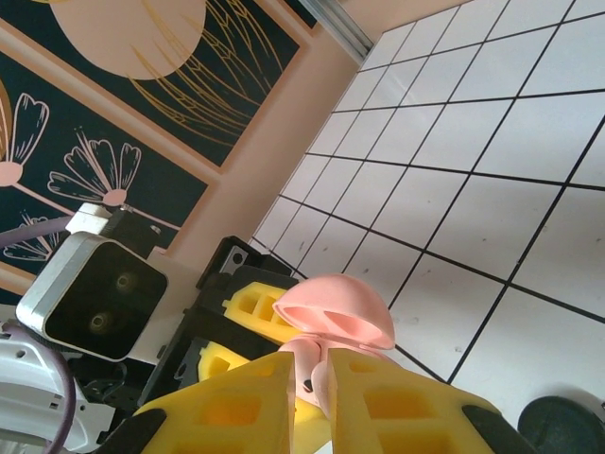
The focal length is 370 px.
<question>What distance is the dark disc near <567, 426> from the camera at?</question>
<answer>approximately 22.9 cm</answer>
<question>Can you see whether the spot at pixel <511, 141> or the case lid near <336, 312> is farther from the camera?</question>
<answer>the spot at pixel <511, 141></answer>
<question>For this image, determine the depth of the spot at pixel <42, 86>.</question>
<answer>approximately 61.2 cm</answer>
